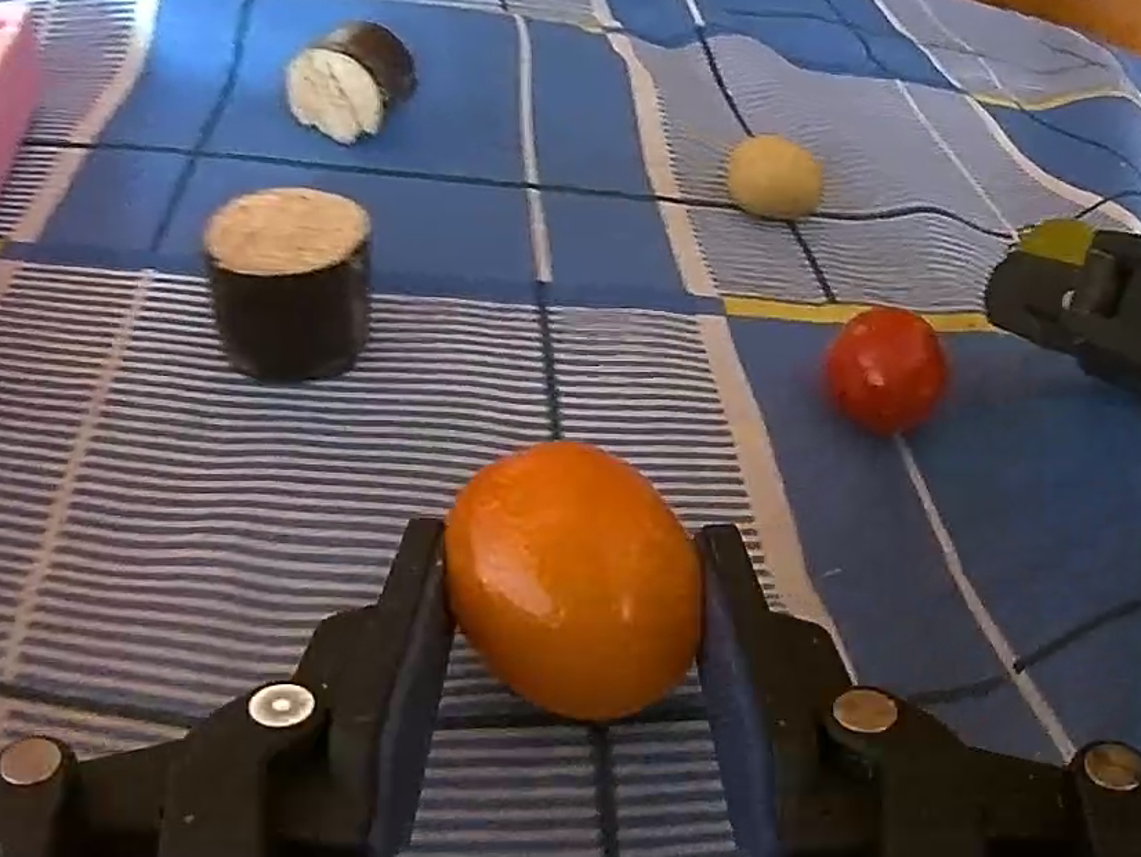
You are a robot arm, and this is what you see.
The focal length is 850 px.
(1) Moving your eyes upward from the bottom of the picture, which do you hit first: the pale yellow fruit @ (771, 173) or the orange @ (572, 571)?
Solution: the orange
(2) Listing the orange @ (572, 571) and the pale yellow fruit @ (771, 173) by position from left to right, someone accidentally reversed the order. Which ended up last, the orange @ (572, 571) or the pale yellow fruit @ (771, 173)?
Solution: the orange
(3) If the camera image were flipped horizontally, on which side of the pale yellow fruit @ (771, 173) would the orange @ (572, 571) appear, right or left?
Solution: right
